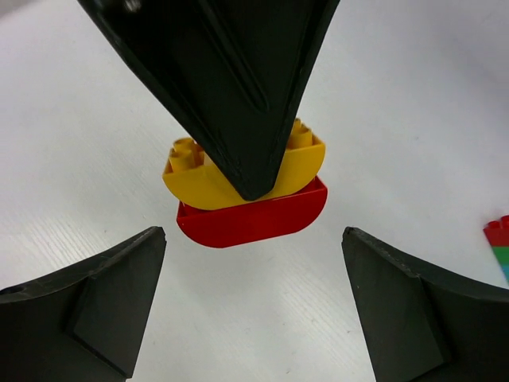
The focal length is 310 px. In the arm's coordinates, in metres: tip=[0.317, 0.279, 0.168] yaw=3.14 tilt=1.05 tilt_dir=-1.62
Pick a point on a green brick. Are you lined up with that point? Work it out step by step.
Green brick: at (501, 252)
Going straight down, the gripper lands at: (251, 233)
Offset right in the image ~ 0.256 m
Offset up in the image ~ -0.012 m
Image right, in the arm's axes = (cos(yaw), sin(yaw)) = (cos(3.14), sin(3.14)) = (-1.000, 0.002)
Image up, in the arm's axes = (-sin(yaw), cos(yaw)) = (-0.002, -1.000)
Move = offset right * image right + offset up * image up = 0.256 * (-1.000, 0.002) + (-0.012) * (-0.002, -1.000) = (-0.256, 0.013) m
Target = tip + move = (0.317, 0.279) + (-0.256, 0.013) = (0.061, 0.292) m
Length of the move = sqrt((-0.256)**2 + 0.013**2) = 0.256 m
Lined up (within 0.02 m)? 0.256 >= 0.02, so no
